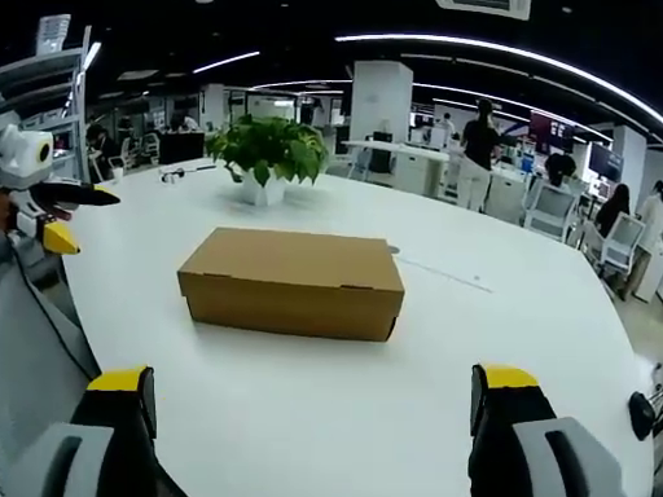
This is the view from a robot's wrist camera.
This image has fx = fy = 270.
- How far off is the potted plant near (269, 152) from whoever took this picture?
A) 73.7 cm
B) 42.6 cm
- A
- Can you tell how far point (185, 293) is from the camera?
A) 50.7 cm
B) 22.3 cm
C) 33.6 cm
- C
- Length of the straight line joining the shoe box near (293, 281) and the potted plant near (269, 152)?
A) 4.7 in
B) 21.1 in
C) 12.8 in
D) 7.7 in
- B
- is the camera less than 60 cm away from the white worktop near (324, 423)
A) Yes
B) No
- A
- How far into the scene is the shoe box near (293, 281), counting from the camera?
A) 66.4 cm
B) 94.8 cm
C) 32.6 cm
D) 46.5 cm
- C
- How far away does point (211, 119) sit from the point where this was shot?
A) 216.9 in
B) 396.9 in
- A
